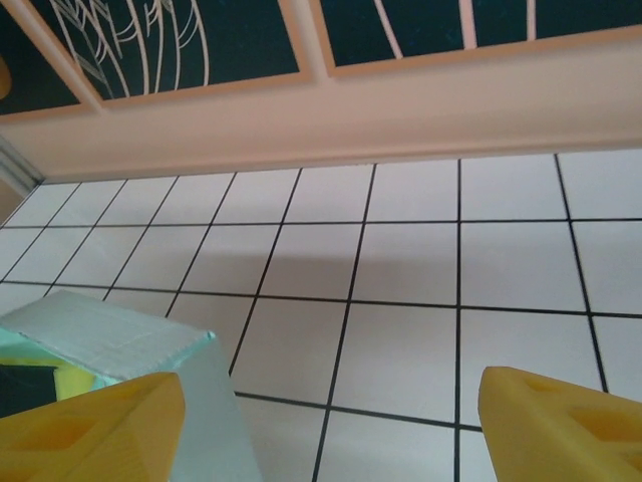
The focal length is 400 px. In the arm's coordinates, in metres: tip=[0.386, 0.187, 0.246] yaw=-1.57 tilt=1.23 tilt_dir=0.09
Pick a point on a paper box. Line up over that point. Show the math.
Paper box: pixel (116, 343)
Spot straight below the gripper: below the image
Error right in the image ~ -0.103 m
Error up in the image ~ 0.047 m
Image right, in the arm's axes = (cos(yaw), sin(yaw)) = (cos(-1.57), sin(-1.57)) = (0.001, -1.000)
Image up, in the arm's axes = (-sin(yaw), cos(yaw)) = (1.000, 0.001)
Move = error right * image right + error up * image up = -0.103 * (0.001, -1.000) + 0.047 * (1.000, 0.001) = (0.047, 0.103) m
Goal = tip + move = (0.386, 0.187) + (0.047, 0.103) = (0.433, 0.290) m
Length of the move = sqrt(0.047**2 + 0.103**2) = 0.113 m
Lined up already (within 0.02 m)? 0.113 >= 0.02, so no
